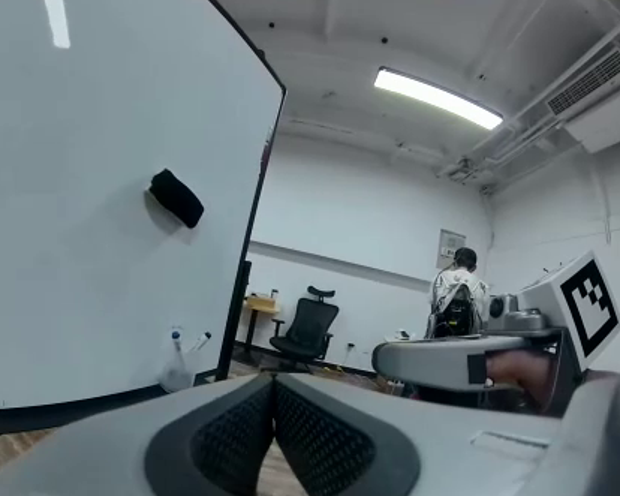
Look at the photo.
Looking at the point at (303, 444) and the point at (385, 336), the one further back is the point at (385, 336).
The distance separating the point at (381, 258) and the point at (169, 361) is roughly 3.05m.
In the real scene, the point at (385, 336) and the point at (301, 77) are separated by 3.50m, point to point.
